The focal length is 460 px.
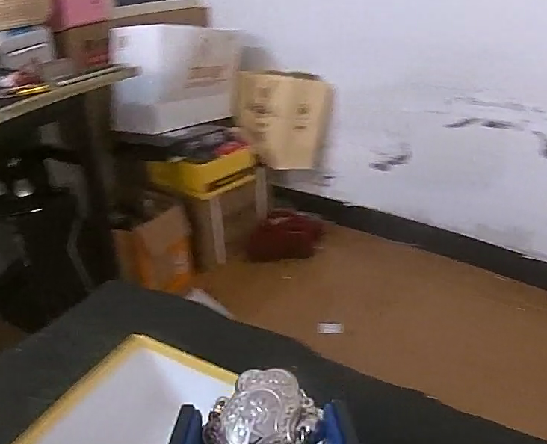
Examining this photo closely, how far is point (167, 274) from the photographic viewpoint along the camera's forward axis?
55.12 inches

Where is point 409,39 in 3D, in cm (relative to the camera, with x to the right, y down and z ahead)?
(43.8, -61.2, 137.8)

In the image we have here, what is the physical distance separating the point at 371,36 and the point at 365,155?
1.446ft

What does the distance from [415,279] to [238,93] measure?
0.932 meters

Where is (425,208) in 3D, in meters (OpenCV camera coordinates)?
(0.544, -0.059, 1.595)

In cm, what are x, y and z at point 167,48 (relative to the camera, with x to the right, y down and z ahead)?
(-30.2, -51.5, 125.6)

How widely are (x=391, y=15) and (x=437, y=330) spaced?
1011mm

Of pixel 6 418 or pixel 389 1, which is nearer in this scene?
pixel 6 418

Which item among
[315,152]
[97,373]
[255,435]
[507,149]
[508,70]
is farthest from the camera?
[315,152]

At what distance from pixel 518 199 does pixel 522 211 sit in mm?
43

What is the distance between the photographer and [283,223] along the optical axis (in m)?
1.637

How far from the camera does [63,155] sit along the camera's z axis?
106.3 centimetres

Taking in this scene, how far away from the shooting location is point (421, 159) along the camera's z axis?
153.4 centimetres

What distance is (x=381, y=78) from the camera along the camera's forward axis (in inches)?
58.76

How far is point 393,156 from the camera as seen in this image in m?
1.587

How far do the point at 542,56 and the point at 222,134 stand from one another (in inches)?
41.12

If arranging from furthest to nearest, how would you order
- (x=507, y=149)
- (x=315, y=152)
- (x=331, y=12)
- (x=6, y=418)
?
(x=315, y=152) → (x=331, y=12) → (x=507, y=149) → (x=6, y=418)

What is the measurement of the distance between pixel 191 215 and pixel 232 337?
89.9cm

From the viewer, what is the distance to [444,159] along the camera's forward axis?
148.4 cm

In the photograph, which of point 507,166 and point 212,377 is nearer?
point 212,377

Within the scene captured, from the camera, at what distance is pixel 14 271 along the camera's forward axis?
1136mm

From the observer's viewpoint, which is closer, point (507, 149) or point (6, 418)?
point (6, 418)

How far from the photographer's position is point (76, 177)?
125.3cm
